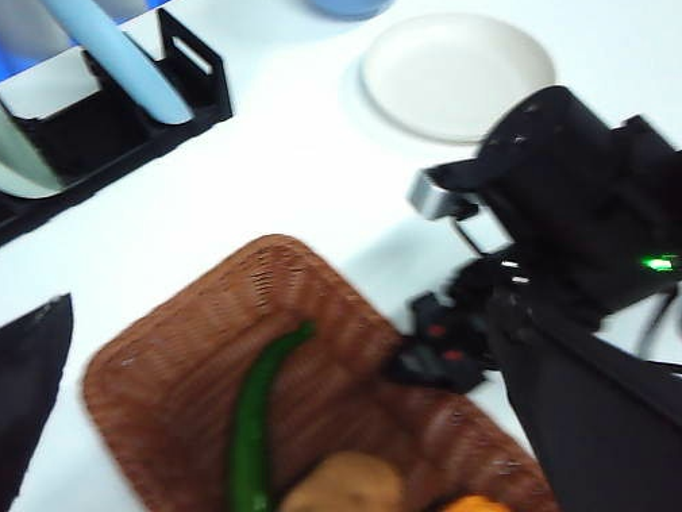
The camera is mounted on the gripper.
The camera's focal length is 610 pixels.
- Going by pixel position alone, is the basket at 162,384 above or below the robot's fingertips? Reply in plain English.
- In the image, the basket at 162,384 is below the robot's fingertips.
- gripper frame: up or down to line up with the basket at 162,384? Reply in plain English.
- For pointing at the basket at 162,384, the required vertical shift in gripper coordinates is down.
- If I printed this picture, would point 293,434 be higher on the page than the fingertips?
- No.
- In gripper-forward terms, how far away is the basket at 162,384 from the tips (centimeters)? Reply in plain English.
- The approach depth from the fingertips to the basket at 162,384 is about 26.4 cm.
